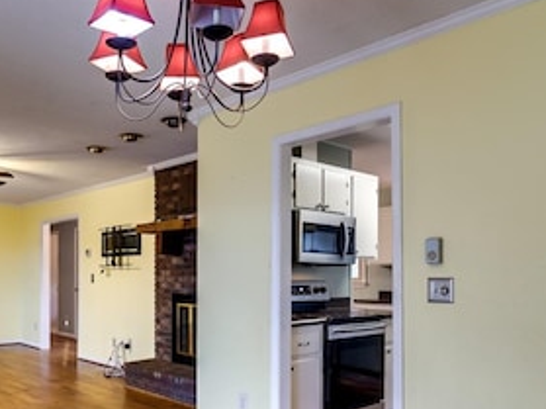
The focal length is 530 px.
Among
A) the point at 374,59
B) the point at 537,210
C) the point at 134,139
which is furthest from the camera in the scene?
the point at 134,139

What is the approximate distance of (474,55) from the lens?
276 cm

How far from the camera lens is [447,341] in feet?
8.73

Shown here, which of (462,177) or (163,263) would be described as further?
(163,263)

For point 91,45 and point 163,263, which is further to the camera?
point 163,263

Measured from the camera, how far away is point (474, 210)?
267cm

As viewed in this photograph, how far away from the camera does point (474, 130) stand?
8.92 ft

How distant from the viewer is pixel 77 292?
814cm

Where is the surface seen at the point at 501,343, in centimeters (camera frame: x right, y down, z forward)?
(101, 64, 251)

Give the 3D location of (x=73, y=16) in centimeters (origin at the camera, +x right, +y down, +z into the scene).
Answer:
(-96, -88, 253)

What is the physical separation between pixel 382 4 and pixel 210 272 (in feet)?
6.73

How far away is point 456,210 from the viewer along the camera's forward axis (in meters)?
2.72

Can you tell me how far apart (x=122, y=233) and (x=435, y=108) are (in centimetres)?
469

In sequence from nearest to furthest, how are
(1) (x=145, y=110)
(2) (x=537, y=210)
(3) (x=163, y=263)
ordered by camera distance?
(2) (x=537, y=210), (1) (x=145, y=110), (3) (x=163, y=263)

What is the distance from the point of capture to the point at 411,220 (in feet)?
9.30

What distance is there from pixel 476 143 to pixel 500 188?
9.6 inches

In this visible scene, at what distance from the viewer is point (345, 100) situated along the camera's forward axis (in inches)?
126

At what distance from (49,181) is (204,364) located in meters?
3.98

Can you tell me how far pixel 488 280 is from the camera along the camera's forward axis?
259 centimetres

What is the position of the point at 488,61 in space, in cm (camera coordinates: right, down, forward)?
(96, -64, 272)

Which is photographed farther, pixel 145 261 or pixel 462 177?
pixel 145 261

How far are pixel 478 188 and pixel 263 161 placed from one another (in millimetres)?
1379

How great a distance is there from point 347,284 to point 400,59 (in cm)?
237
